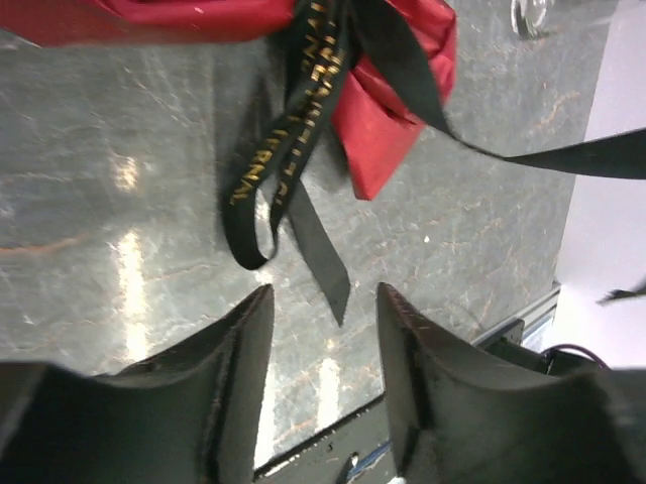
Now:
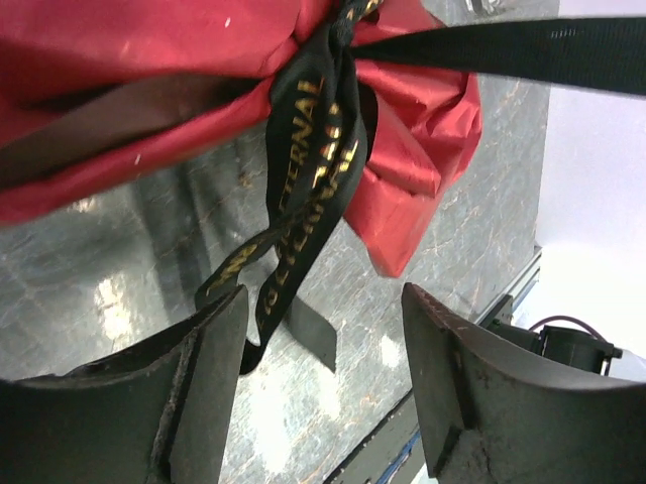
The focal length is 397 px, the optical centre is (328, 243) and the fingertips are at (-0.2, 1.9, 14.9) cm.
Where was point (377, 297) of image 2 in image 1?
[391, 271]
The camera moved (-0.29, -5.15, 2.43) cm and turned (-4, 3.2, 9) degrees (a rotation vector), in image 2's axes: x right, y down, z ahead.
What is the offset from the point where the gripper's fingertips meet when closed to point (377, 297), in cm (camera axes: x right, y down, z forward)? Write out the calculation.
Match in image 1: (391, 271)
Lens distortion: small
Without the rotation = (391, 271) rotated by (4, -3.2, -9) degrees = (370, 235)
Shift in y = 235 - 297 = -62 px
Pixels from centre = 235 - 243 = -8 px
Depth = (focal length * move down - pixels from centre * move ahead) / shift = (397 * (-5.15) - (-8) * 2.43) / (-62) = (-2044.55 - (-19.44)) / (-62) = -2025.11 / (-62) = 32.7 cm
Right of the camera = (x - centre x) * depth / focal length = (377 - 328) * 32.7 / 397 = 4.0 cm
Down from the camera = (y - centre y) * depth / focal length = (297 - 243) * 32.7 / 397 = 4.4 cm
Offset = (right, down, depth) - fingertips = (4.0, 4.4, 32.7) - (-0.2, 1.9, 14.9) = (4.2, 2.5, 17.8) cm
Is that point where the fingertips would close? no
